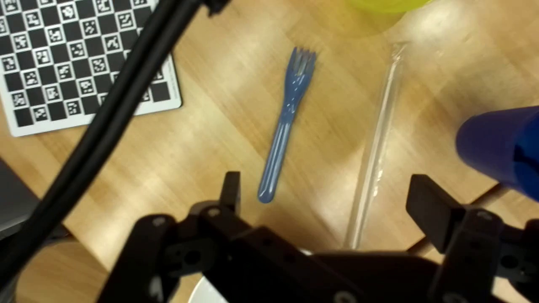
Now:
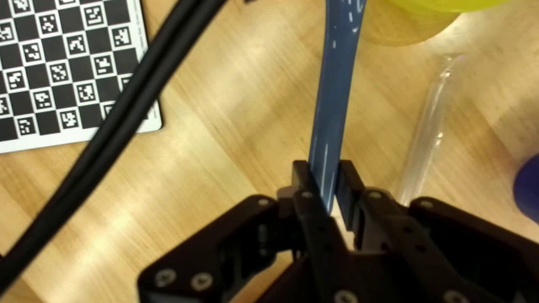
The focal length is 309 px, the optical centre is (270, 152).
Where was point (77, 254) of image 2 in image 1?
[116, 210]
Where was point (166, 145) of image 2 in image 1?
[185, 120]
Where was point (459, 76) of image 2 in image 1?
[408, 59]
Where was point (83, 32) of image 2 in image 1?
[117, 33]
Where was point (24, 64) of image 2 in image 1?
[71, 59]
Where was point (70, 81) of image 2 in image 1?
[107, 71]
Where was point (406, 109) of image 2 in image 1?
[369, 85]
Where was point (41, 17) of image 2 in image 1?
[84, 23]
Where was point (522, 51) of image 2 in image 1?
[454, 39]
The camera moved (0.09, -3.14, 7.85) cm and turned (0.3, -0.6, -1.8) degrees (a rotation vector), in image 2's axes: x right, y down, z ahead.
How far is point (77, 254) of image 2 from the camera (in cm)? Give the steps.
Same point in image 1: (116, 210)
Lens distortion: small
Corrected for the turn = (116, 210) rotated by (-0.3, 0.6, 1.8) degrees = (118, 207)
Shift in y = 207 − 254 = -47 px
Pixels from centre = 207 − 152 = 55 px
Depth = (focal length × move down − pixels from centre × move ahead) ÷ shift = (309 × (-3.14) − 55 × 7.85) ÷ (-47) = (-970.26 − 431.75) ÷ (-47) = -1402.01 ÷ (-47) = 29.8 cm
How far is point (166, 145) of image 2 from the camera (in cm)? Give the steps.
Same point in image 1: (185, 120)
Lens distortion: small
Corrected for the turn = (185, 120) rotated by (-0.3, 0.6, 1.8) degrees = (190, 119)
Shift in y = 119 − 145 = -26 px
Pixels from centre = 119 − 152 = -33 px
Depth = (focal length × move down − pixels from centre × move ahead) ÷ shift = (309 × (-3.14) − (-33) × 7.85) ÷ (-26) = (-970.26 − (-259.05)) ÷ (-26) = -711.21 ÷ (-26) = 27.4 cm
